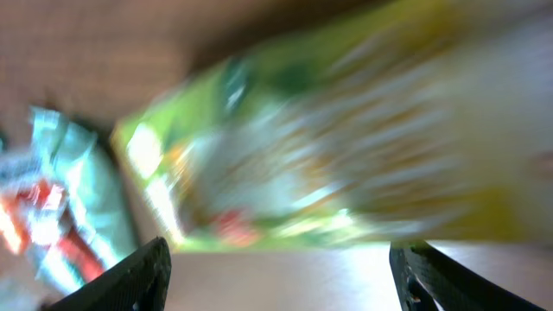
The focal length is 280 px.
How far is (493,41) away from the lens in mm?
68

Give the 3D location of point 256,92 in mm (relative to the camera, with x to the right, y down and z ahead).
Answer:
(-5, -16, 75)

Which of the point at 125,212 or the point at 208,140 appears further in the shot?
the point at 125,212

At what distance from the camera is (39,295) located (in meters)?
0.552

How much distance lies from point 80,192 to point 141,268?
0.432 ft

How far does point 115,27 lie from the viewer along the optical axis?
13.5 centimetres

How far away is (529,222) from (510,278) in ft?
0.079

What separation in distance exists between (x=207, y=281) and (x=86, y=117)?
0.452 ft

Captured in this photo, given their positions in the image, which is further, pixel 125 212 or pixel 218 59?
pixel 125 212

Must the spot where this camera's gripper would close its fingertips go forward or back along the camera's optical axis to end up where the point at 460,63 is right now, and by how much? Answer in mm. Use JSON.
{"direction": "back", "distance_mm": 23}

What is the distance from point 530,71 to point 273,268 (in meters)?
0.133

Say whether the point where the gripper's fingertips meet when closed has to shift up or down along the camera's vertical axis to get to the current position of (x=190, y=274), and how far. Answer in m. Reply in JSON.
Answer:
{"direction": "down", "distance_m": 0.053}

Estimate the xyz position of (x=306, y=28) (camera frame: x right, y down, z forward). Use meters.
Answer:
(0.011, -0.041, 0.091)

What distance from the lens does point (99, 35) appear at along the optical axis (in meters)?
0.144

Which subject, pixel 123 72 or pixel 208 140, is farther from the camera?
pixel 123 72

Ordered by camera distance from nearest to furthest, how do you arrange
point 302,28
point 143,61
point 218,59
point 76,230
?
point 302,28 < point 218,59 < point 143,61 < point 76,230

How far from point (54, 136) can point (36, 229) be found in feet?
0.193

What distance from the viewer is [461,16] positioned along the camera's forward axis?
2.71 inches

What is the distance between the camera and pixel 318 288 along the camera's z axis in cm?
14.1

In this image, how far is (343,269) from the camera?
127 mm

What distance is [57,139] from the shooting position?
17.8 centimetres

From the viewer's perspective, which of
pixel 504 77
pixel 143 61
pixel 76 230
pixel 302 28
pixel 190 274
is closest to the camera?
pixel 504 77

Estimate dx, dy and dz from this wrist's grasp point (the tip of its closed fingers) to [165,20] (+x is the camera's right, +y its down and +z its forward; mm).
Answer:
(-46, -92, 23)

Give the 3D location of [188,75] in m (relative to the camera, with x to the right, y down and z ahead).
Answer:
(-0.038, -0.035, 0.125)

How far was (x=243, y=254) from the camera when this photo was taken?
16.1 cm

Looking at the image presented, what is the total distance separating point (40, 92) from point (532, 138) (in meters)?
0.275

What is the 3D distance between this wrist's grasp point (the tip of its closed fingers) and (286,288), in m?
0.071
